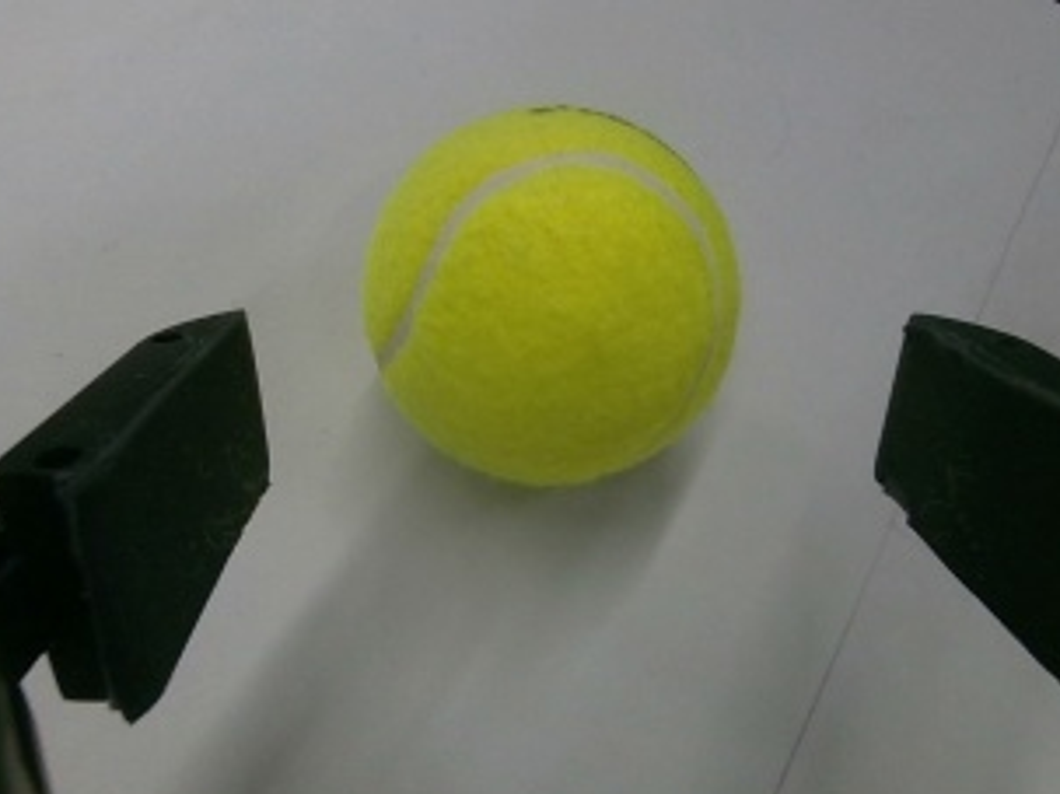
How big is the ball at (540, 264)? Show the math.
True size ≈ 6.1 cm
Edge pixels: (491, 115), (611, 474)
Size in pixels = √((611 - 491)² + (474 - 115)²) = 379 px
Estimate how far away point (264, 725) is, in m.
0.128
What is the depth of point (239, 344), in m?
0.092
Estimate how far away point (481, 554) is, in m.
0.148
